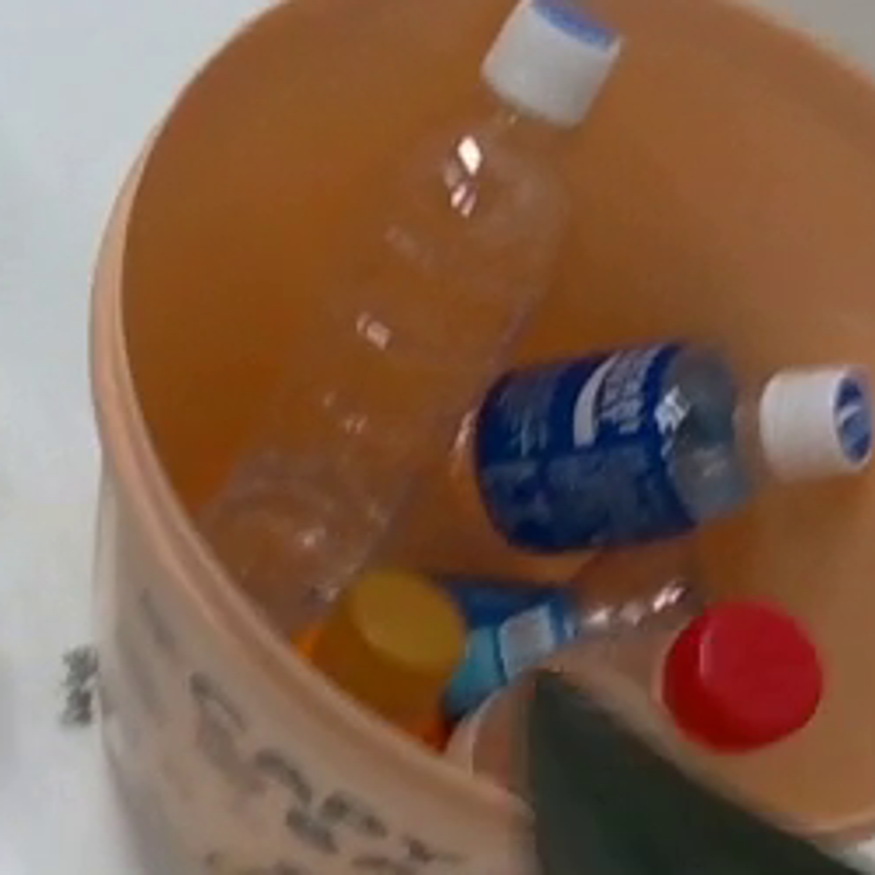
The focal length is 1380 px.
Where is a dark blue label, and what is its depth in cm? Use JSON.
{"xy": [572, 435], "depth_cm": 41.7}
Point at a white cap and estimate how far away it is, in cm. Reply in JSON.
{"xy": [547, 61], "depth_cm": 35.3}
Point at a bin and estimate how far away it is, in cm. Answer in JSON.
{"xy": [771, 208], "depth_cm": 38.7}
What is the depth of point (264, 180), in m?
0.358
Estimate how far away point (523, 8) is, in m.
0.351
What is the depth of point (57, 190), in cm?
59.3
